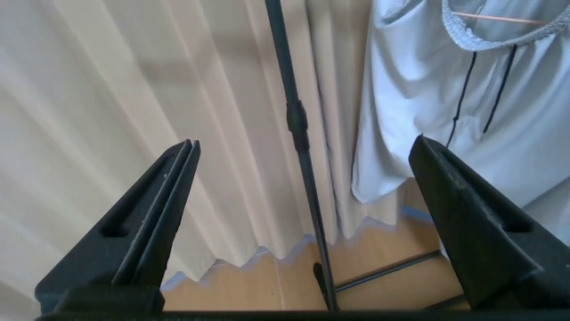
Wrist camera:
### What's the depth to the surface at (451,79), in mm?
About 585 mm.

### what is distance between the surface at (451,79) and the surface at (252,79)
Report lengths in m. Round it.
About 0.44 m apart.

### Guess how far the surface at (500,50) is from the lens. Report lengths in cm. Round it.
Looks like 48 cm.

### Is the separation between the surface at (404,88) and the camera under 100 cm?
Yes.

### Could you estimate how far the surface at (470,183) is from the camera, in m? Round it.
Estimated at 0.14 m.

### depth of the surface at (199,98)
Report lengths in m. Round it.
The camera is 0.70 m from the surface at (199,98).

